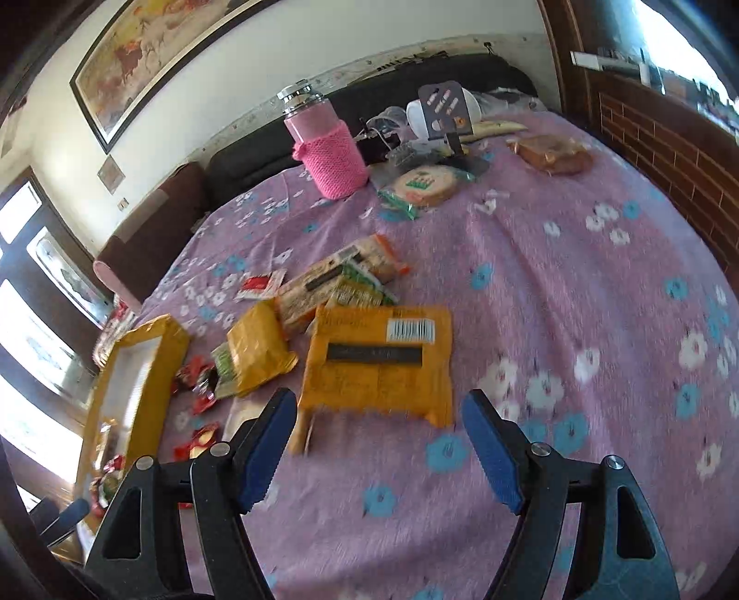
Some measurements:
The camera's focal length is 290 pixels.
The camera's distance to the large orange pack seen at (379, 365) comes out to 0.17 m.
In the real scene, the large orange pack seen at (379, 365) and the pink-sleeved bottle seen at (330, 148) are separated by 0.30 m, point to point.
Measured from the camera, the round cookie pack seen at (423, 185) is 0.30 m away.
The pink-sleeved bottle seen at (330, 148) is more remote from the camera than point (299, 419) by 0.14 m.
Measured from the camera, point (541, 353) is 0.16 m away.
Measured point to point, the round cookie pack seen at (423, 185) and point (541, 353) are 0.23 m apart.
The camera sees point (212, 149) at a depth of 1.39 m.
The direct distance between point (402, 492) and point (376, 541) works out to 0.04 m.
